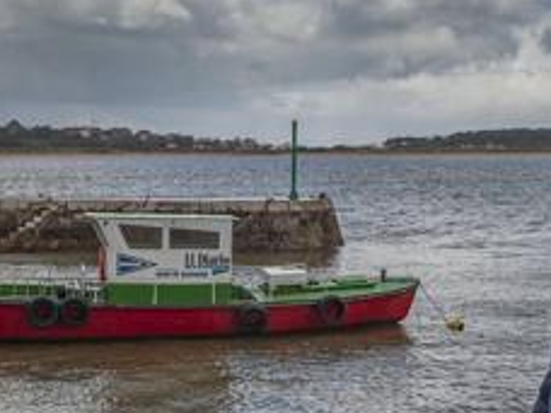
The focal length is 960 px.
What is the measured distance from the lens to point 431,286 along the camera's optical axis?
28.3m

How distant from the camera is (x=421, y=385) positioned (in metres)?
15.3

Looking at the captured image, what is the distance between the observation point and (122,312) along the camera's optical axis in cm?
1833

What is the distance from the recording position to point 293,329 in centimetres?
1921

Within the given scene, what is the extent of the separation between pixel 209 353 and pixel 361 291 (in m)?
3.90

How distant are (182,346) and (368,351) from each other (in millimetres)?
3541

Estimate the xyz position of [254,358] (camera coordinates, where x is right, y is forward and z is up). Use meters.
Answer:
(-0.38, 17.46, -2.79)

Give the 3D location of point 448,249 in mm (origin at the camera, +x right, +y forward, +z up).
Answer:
(7007, 39628, -1820)

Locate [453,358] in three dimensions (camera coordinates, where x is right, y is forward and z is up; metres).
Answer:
(3.24, 17.70, -2.81)

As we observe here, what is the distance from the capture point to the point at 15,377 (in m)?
15.8

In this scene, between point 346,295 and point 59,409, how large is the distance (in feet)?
25.3

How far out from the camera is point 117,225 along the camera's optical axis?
1860 cm

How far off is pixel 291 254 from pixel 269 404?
78.4 ft

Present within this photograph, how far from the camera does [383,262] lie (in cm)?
3539

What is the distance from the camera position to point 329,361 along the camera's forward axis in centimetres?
1741

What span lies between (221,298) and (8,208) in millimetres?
24501

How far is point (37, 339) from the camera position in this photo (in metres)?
18.2
